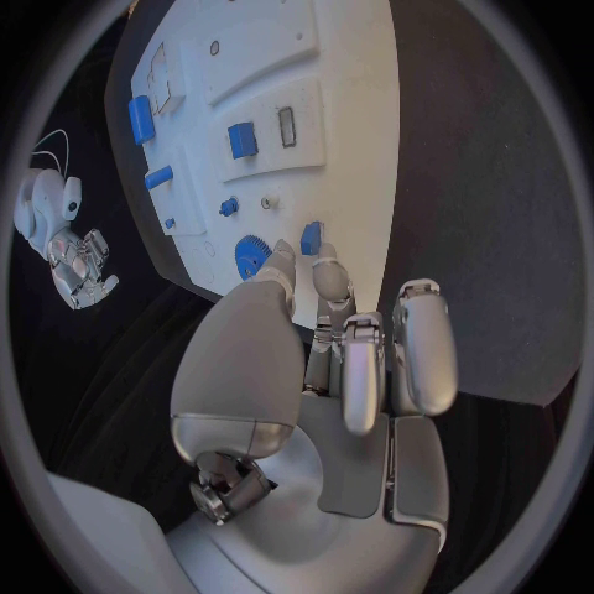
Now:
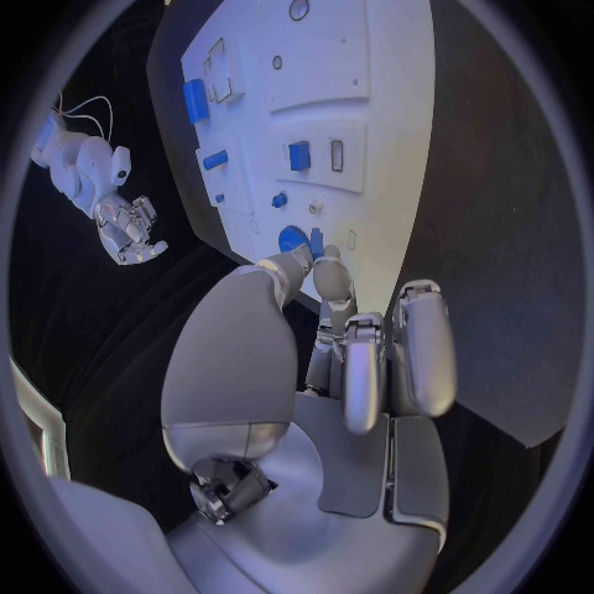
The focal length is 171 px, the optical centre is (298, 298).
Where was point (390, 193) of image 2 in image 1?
[359, 156]
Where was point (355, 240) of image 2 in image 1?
[324, 231]
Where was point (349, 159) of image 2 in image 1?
[302, 125]
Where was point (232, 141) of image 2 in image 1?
[175, 152]
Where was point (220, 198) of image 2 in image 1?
[171, 223]
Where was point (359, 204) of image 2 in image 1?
[322, 182]
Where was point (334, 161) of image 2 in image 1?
[285, 135]
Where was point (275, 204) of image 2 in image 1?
[224, 212]
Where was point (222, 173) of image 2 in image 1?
[168, 192]
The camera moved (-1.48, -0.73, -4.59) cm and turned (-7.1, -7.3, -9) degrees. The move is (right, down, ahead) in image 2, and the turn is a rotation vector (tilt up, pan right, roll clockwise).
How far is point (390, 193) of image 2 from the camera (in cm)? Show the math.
Match in image 1: (359, 156)
Lens distortion: too large to triangulate
Depth ≈ 12.8 cm
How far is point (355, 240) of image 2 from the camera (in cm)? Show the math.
Match in image 1: (324, 231)
Lens distortion: too large to triangulate
Depth ≈ 18.1 cm
